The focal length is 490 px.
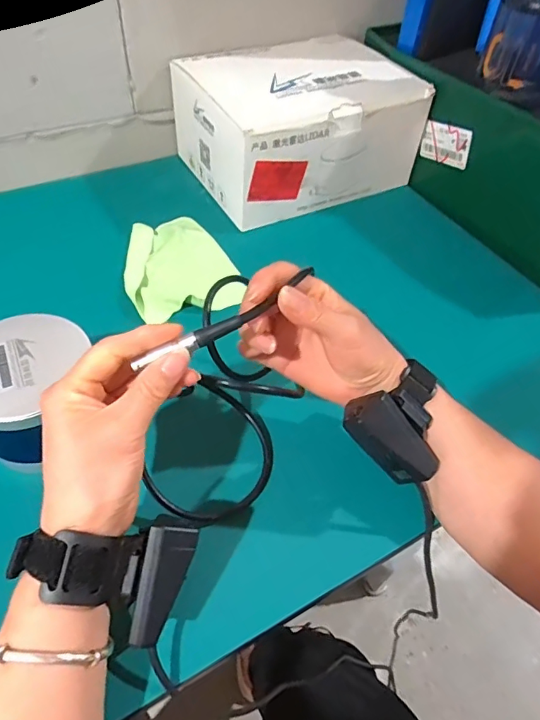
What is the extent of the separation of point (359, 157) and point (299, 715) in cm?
62.6

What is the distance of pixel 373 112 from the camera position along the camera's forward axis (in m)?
0.564

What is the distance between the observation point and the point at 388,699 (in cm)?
51.3

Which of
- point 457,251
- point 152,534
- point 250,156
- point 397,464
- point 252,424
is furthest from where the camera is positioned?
point 457,251

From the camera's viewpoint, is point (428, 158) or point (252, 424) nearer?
point (252, 424)

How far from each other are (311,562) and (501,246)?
47.5cm

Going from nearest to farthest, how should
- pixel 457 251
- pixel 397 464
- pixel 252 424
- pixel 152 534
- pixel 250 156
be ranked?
pixel 152 534 < pixel 397 464 < pixel 252 424 < pixel 250 156 < pixel 457 251

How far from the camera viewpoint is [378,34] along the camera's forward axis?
2.194ft

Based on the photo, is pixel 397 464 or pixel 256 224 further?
pixel 256 224

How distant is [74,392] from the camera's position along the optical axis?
0.281 metres

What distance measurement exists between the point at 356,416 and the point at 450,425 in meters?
0.081

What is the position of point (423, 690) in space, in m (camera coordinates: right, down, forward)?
(0.295, 0.636, 0.943)

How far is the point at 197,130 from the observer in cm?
60.7

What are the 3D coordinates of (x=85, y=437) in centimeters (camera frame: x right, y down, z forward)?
(-10.3, 4.3, 27.4)

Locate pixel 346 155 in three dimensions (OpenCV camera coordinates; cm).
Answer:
(9.3, -24.8, 59.4)

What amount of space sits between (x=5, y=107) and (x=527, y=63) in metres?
0.591

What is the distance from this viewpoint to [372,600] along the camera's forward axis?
1.015 m

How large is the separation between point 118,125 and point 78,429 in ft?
1.692

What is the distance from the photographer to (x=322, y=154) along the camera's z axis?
0.575 meters

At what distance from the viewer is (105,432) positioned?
0.905ft

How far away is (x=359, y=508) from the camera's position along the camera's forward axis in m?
0.380

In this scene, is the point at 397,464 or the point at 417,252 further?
the point at 417,252

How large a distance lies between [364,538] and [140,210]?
0.480 meters
